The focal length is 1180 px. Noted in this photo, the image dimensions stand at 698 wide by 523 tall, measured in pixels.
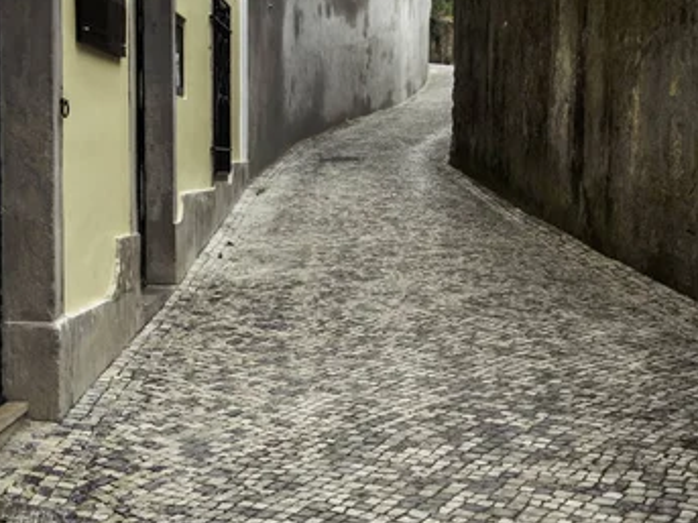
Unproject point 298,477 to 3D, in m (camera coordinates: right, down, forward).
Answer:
(-0.24, 1.00, 5.42)

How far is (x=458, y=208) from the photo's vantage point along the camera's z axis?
14.0 m

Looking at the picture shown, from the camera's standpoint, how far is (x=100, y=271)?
725 cm

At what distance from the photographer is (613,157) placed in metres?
11.0

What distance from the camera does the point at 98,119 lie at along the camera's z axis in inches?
283

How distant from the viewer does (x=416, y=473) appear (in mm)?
5435

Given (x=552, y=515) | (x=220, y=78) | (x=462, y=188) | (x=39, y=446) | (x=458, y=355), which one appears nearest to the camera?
(x=552, y=515)

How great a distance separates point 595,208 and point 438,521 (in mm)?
7168

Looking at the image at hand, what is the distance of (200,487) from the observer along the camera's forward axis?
17.4 ft

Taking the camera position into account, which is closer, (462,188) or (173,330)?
(173,330)

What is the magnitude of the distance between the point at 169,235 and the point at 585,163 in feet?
14.1

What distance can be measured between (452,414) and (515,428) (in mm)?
410

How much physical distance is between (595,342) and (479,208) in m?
6.09

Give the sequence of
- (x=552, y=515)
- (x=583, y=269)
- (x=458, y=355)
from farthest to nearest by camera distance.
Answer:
(x=583, y=269)
(x=458, y=355)
(x=552, y=515)

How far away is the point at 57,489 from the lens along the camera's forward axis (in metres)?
5.22

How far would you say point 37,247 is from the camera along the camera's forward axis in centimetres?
614

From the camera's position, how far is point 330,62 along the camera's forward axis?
22663 mm

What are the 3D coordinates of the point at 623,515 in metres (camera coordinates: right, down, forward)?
(1.15, 1.06, 4.89)

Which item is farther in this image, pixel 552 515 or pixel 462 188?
pixel 462 188

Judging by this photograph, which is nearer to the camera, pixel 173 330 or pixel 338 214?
pixel 173 330

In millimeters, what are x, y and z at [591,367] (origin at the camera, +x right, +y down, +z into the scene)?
(1528, 668, 7422)

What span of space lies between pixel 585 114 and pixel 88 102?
617cm

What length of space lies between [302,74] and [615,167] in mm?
10343
